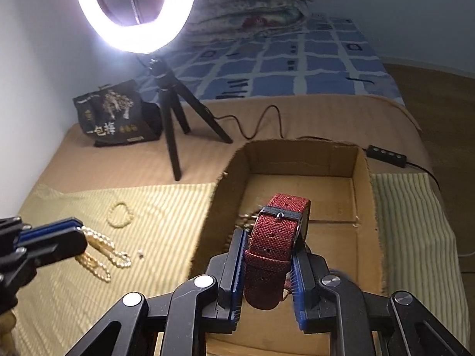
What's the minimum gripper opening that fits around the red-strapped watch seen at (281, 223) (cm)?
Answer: roughly 1.9 cm
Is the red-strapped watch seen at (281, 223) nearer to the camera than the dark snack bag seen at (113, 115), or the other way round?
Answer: the red-strapped watch
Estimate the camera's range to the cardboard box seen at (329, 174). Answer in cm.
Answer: roughly 32.9 cm
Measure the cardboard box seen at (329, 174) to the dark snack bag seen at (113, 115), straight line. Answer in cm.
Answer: roughly 46.0 cm
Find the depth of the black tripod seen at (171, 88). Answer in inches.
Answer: roughly 13.1 in
